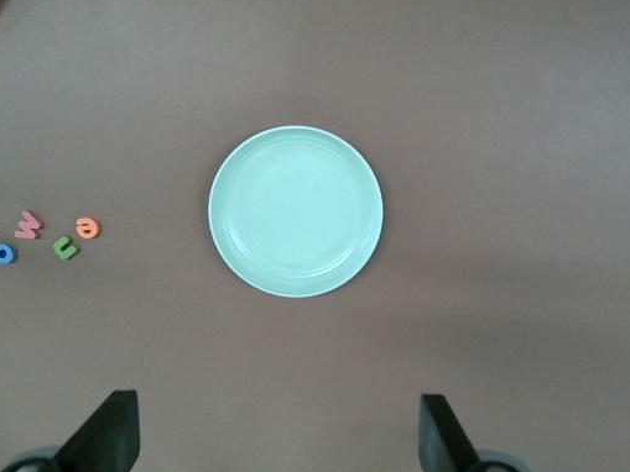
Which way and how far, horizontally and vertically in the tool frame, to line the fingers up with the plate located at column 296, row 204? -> It's 7 mm to the left and 44 mm up in the gripper's frame.
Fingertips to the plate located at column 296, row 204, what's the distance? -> Something like 410 mm.
